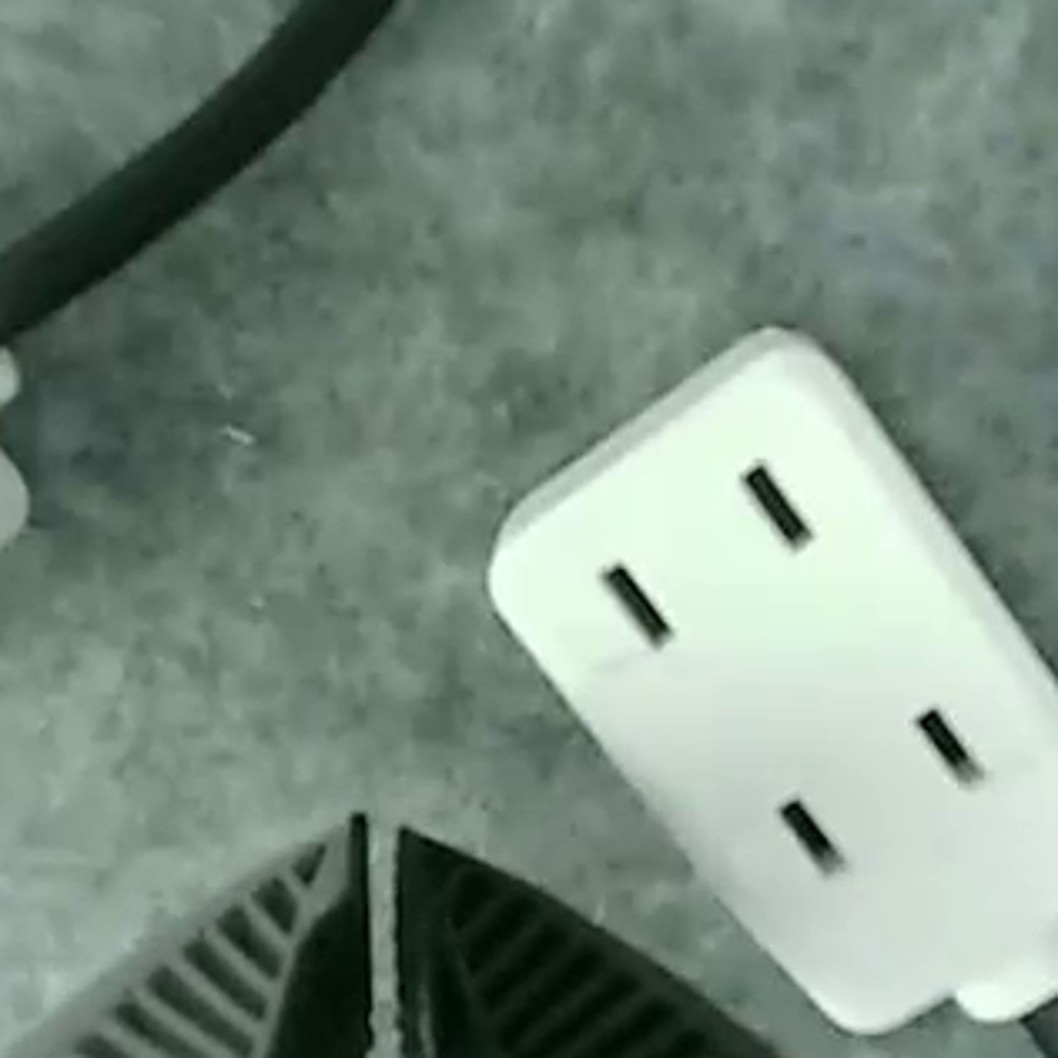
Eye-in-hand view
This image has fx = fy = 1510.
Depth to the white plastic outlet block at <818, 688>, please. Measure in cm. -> about 10.9 centimeters
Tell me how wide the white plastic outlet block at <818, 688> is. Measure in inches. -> about 1.2 inches
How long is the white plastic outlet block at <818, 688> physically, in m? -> about 0.057 meters
